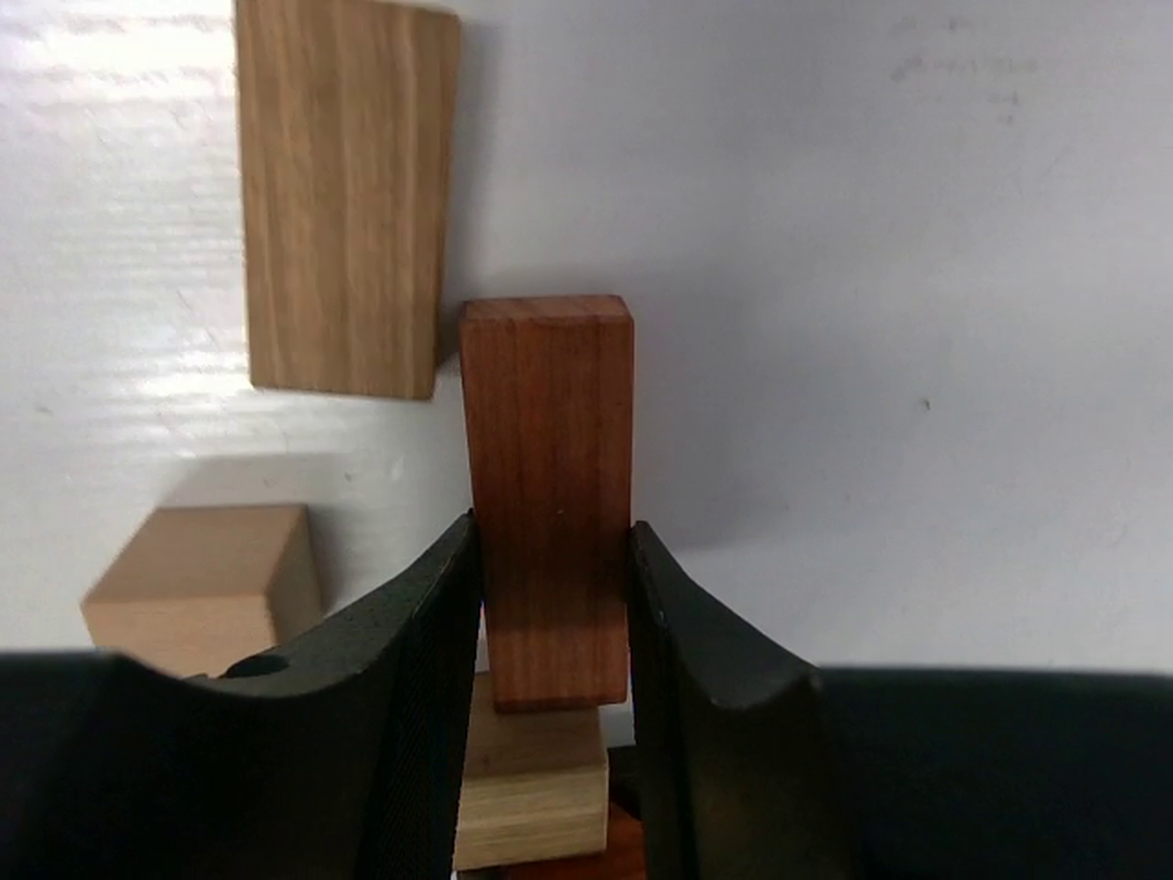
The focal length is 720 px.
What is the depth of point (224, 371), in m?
0.130
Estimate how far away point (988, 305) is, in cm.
14.3
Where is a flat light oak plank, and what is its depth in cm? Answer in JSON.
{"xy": [350, 193], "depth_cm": 10.6}
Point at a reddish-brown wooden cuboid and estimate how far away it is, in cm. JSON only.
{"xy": [547, 497], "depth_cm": 13.3}
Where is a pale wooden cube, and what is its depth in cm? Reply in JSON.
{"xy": [204, 583], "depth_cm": 12.0}
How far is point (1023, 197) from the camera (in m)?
0.134
